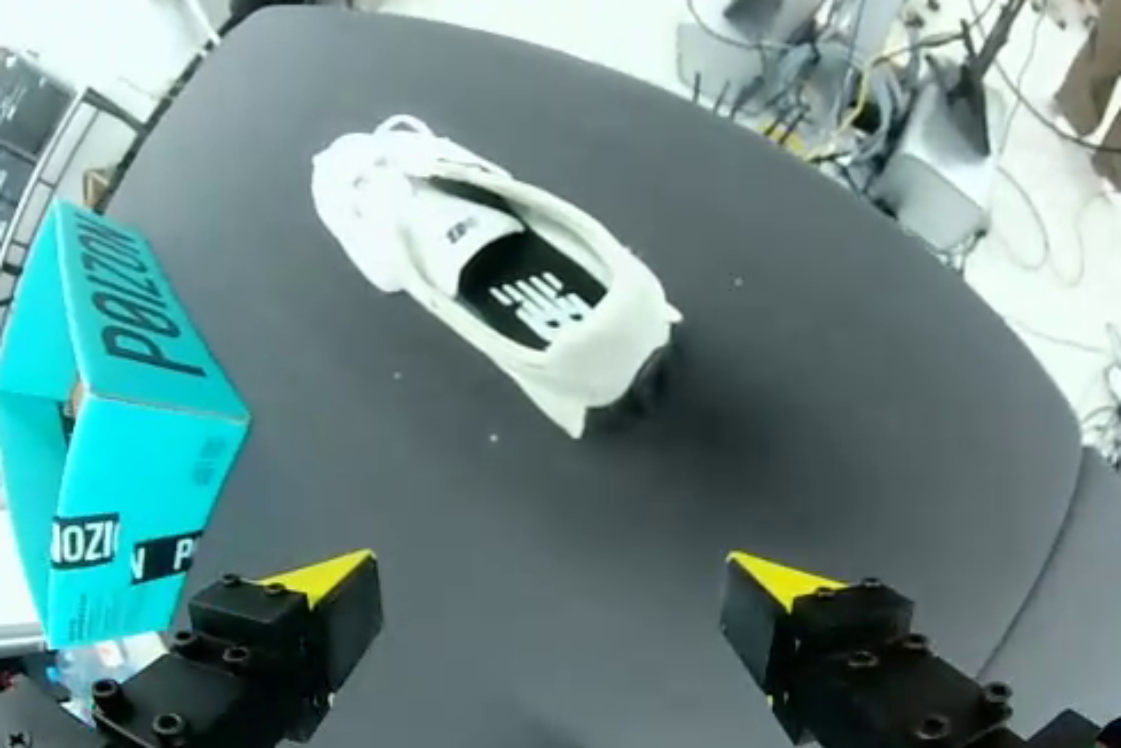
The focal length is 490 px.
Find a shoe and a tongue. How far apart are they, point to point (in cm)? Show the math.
Shoe: at (532, 283), depth ≈ 25.9 cm
Tongue: at (450, 228), depth ≈ 22.8 cm
Difference across the image ≈ 4.6 cm
Depth difference = 25.9 − 22.8 = 3.1 cm
Distance = √(difference across the image² + depth difference²) = √(4.6² + 3.1²) = 5.5 cm
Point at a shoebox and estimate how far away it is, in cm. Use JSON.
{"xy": [145, 462], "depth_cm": 24.8}
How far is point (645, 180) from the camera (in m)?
0.301
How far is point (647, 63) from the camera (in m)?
1.192
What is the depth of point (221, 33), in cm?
170.2
